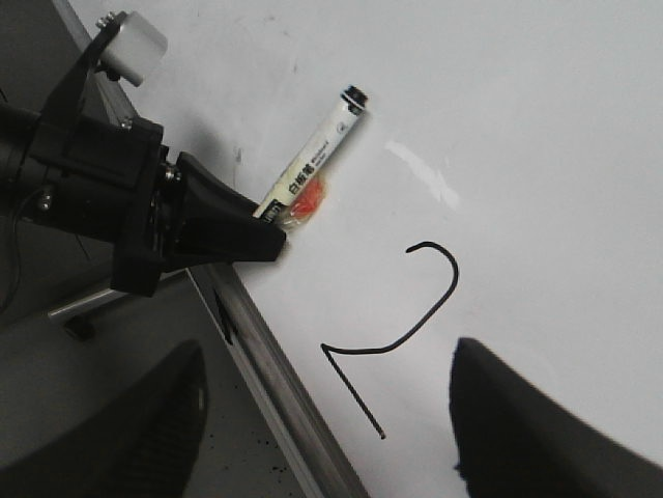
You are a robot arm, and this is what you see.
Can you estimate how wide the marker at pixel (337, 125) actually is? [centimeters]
To fit around the marker at pixel (337, 125), the fingers should spread 1.7 cm.
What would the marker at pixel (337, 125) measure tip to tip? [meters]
A ruler laid along the marker at pixel (337, 125) would read about 0.095 m.
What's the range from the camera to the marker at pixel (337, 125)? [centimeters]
In this image, the depth of the marker at pixel (337, 125) is roughly 29.8 cm.
